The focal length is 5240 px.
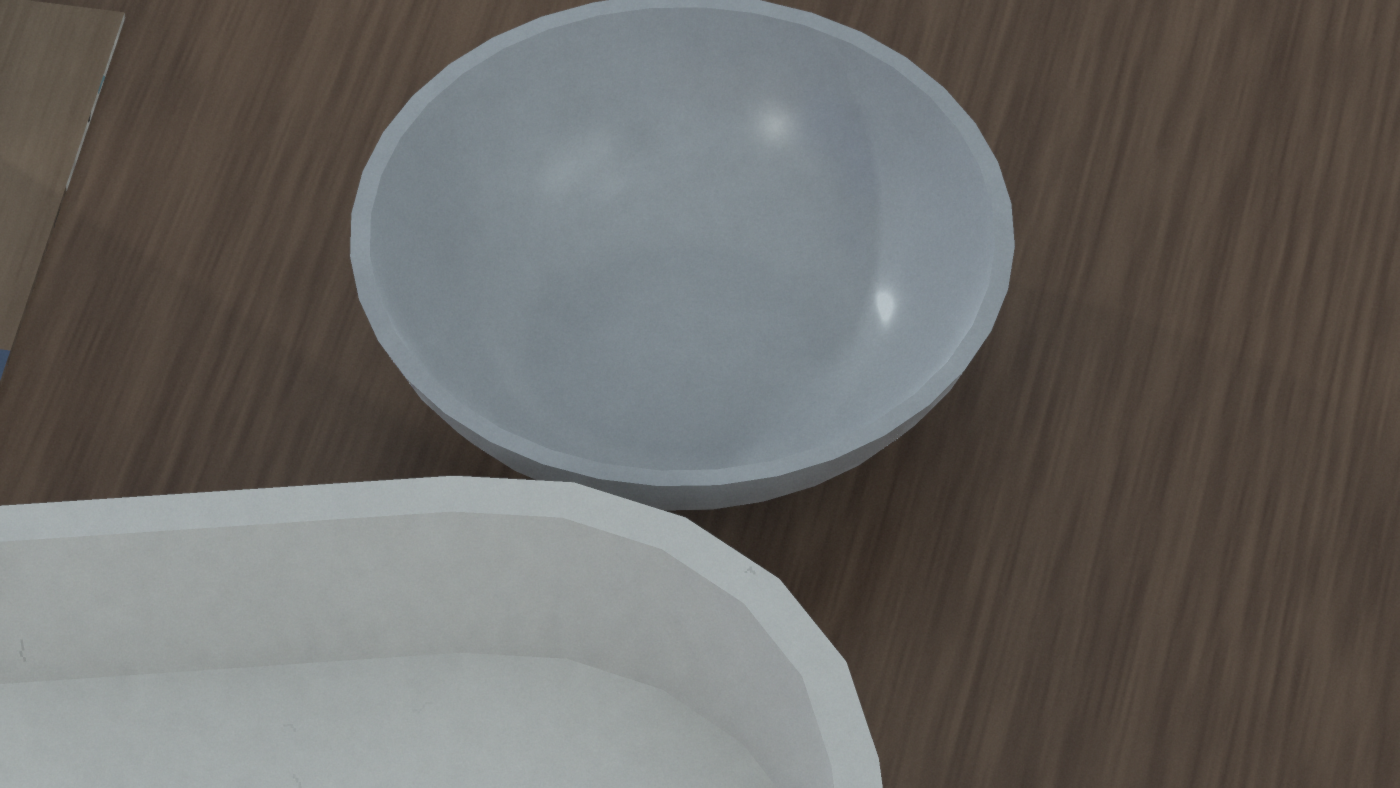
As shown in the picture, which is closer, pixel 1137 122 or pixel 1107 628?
pixel 1107 628

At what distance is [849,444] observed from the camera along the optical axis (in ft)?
2.54

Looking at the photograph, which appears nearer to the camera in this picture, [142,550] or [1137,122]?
[142,550]

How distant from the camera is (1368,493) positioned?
0.81 m

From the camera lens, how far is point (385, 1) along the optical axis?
0.88 meters

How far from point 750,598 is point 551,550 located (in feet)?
0.11

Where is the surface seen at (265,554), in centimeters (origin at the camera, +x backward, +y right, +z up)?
(-76.2, -6.3, -2.3)

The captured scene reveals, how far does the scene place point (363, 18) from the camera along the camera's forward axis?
87.5 centimetres

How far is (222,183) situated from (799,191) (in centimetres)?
9.4

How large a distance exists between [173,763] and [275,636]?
2.4cm

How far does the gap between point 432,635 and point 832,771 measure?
80 millimetres

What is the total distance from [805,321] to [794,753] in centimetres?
9.6

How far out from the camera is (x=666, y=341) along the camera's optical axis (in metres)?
0.82

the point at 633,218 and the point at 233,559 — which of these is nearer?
the point at 233,559

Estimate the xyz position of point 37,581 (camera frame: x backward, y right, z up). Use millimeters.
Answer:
(-762, -96, -27)

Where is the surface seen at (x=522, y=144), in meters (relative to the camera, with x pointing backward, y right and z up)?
(-0.834, -0.028, 0.040)

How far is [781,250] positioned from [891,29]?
57 mm

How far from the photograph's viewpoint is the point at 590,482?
0.77 m

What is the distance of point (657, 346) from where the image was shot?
82.3cm

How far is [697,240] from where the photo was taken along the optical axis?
83.8cm

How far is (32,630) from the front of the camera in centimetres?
77.0
